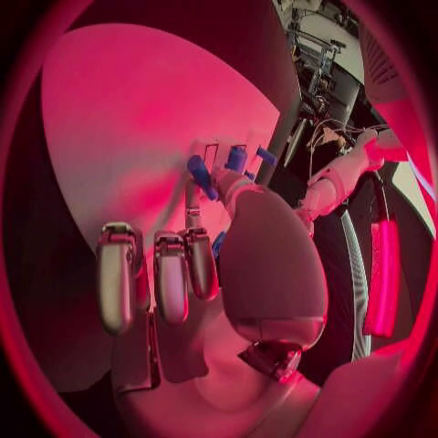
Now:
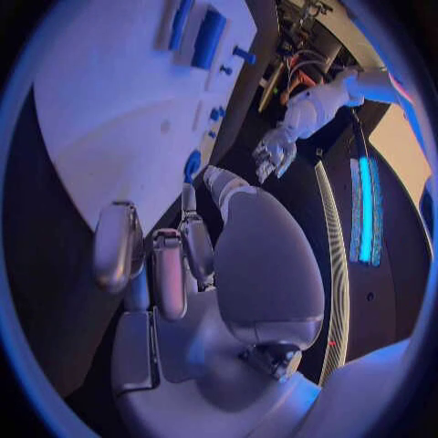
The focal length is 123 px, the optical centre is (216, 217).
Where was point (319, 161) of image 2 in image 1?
[346, 211]
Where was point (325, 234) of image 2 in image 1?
[350, 290]
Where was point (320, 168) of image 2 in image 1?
[347, 217]
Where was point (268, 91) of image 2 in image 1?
[293, 145]
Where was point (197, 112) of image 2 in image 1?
[224, 212]
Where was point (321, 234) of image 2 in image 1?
[346, 290]
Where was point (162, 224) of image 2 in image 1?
hidden
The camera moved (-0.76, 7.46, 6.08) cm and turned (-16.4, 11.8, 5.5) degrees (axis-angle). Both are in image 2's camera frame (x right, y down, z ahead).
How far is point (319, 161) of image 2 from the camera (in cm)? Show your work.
Match in image 1: (346, 211)
Lens distortion: too large to triangulate
Depth by eye ≈ 218.5 cm
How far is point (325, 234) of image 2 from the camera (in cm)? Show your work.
Match in image 1: (350, 290)
Lens distortion: too large to triangulate
Depth by eye ≈ 158.8 cm
